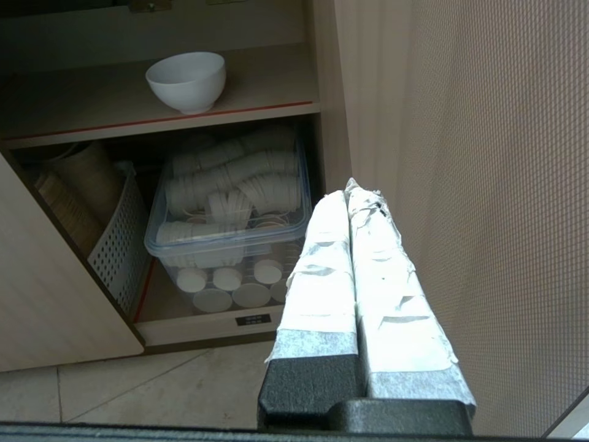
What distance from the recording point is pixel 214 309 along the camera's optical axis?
84.2 centimetres

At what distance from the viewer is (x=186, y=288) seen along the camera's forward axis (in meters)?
0.794

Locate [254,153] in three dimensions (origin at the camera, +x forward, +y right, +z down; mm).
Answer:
(901, -87, -150)

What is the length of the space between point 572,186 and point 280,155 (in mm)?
793

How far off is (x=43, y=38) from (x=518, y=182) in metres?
0.885

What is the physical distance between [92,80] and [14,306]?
1.375 ft

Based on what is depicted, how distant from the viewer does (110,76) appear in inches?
29.51

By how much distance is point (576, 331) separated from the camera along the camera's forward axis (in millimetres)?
127

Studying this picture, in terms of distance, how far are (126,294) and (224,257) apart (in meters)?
0.282

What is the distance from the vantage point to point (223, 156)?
90.4 centimetres

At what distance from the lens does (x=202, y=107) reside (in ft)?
1.974

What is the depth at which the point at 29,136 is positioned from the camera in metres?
0.620

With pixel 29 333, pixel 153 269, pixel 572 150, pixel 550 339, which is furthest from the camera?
pixel 153 269

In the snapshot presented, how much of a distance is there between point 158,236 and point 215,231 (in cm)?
10.1

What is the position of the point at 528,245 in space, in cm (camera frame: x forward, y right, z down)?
(14.2, 8.7, 0.9)

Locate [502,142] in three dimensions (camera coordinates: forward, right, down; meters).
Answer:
(0.143, 0.078, -0.029)

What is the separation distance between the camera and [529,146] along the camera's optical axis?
5.10 inches

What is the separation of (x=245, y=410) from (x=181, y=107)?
0.573m

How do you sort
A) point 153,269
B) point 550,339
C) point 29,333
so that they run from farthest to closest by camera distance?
point 153,269 → point 29,333 → point 550,339

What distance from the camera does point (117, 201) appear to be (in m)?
0.873

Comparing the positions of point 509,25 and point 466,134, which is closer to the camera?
point 509,25

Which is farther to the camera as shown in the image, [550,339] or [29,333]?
[29,333]

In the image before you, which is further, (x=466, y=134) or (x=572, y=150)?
(x=466, y=134)
